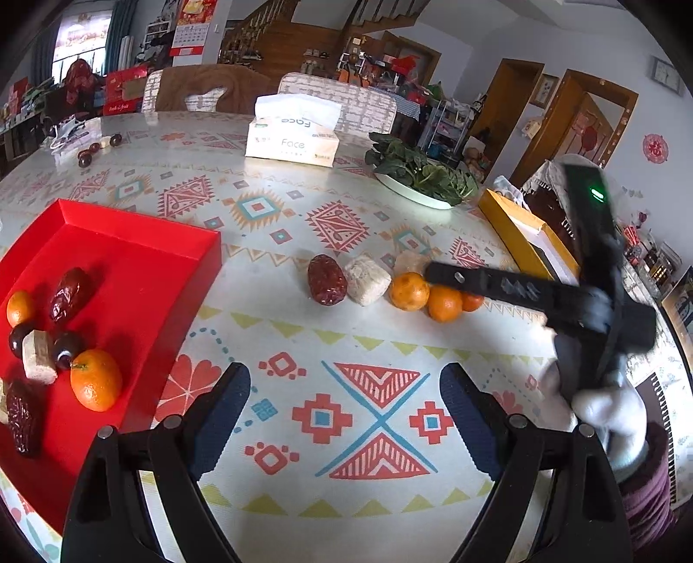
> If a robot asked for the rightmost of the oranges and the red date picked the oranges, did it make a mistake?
no
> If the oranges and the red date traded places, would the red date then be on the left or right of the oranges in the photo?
right
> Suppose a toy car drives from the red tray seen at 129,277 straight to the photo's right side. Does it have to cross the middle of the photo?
yes
